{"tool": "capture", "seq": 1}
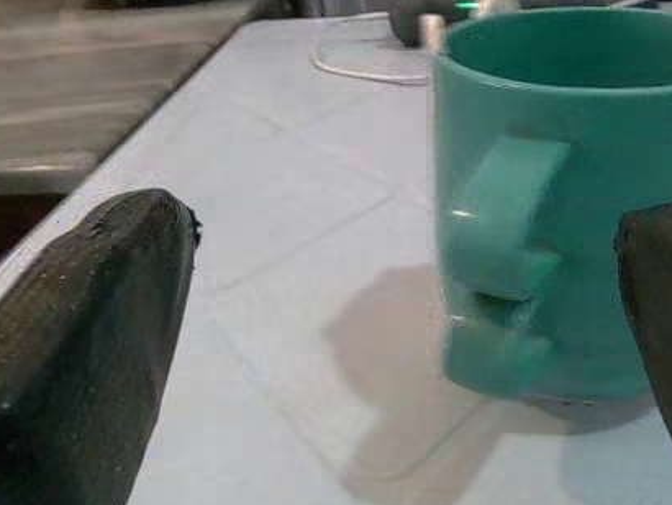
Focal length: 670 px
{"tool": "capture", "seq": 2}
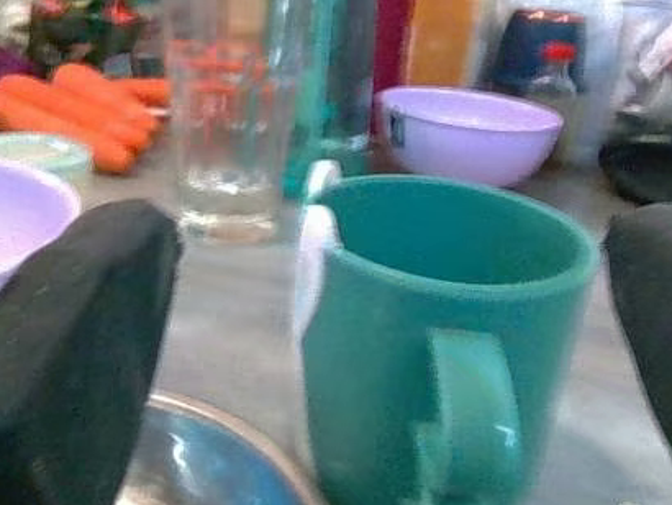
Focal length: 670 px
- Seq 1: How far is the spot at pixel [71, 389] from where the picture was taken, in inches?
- 2.6 inches
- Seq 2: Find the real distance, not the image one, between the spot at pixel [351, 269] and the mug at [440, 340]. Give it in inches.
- 1.0 inches
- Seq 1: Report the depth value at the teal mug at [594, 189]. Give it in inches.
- 5.5 inches
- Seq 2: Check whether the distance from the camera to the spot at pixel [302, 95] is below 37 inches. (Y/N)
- Y
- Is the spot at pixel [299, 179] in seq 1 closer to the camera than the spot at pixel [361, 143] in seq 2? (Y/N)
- Y
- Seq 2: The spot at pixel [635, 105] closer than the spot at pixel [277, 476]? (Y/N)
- N
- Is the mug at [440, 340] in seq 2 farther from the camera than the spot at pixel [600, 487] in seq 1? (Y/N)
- N
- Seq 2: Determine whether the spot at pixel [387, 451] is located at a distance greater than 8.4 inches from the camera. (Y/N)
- N
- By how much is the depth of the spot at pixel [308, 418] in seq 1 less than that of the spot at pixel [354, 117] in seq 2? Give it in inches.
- 9.8 inches
